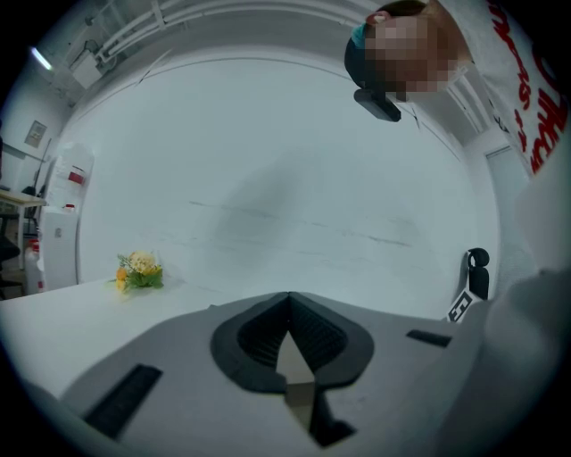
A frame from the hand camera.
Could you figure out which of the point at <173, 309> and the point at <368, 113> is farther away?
point at <368, 113>
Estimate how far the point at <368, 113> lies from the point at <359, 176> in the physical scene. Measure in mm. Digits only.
446
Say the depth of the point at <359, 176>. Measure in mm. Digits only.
507
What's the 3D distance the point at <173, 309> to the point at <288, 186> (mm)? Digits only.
656
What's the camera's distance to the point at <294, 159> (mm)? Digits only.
479
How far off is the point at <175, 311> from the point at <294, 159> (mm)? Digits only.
762
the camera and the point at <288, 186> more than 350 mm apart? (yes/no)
yes
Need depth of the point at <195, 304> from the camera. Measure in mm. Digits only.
406
